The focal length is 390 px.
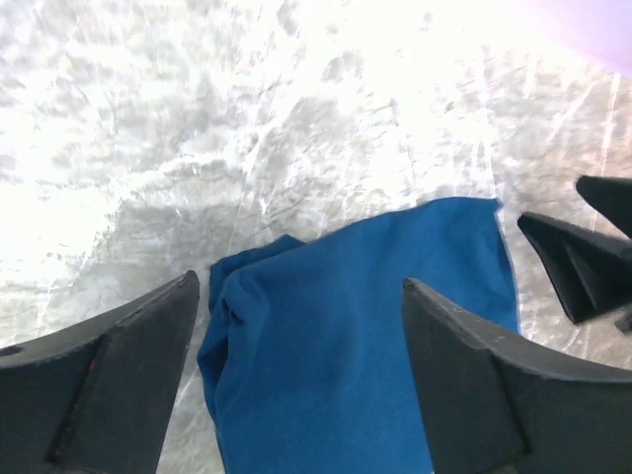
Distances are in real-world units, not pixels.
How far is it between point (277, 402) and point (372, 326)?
0.281 feet

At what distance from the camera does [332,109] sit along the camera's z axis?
28.8 centimetres

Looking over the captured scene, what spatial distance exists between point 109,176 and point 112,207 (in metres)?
0.02

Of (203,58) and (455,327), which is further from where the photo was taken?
(203,58)

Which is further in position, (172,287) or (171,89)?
(171,89)

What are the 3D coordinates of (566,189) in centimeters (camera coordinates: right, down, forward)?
(27.4, -5.5, 41.6)

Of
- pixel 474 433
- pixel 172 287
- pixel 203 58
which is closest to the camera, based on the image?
pixel 474 433

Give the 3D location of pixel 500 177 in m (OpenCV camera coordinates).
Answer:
(0.178, -0.060, 0.369)

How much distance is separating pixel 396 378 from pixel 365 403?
0.03m

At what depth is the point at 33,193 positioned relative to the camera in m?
0.21

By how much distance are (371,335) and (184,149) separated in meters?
0.18

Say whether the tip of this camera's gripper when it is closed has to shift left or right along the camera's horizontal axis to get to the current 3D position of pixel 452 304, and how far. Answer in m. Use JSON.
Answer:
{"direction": "right", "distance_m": 0.047}

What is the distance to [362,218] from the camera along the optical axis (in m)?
0.30

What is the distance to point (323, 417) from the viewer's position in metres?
0.26

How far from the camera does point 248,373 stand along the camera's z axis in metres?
0.24

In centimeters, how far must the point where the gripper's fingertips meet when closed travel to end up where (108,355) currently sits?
7.6

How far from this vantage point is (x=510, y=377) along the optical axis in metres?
0.07

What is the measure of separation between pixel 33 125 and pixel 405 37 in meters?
0.28

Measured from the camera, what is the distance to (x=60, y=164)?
8.38 inches

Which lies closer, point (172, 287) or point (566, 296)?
point (172, 287)

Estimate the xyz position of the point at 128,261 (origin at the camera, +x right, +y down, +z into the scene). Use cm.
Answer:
(-11.0, 1.3, 22.8)

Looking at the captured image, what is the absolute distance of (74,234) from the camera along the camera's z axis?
0.22 m

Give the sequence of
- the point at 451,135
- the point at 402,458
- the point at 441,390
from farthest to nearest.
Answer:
the point at 451,135
the point at 402,458
the point at 441,390

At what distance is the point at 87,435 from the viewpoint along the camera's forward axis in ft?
0.26

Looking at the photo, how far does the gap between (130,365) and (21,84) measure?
19.4 cm

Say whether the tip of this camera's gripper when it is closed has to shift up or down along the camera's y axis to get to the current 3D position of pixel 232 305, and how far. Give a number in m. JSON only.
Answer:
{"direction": "down", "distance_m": 0.023}

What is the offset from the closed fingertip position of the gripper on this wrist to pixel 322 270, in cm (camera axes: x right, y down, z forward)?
(1.1, 0.4, 12.1)
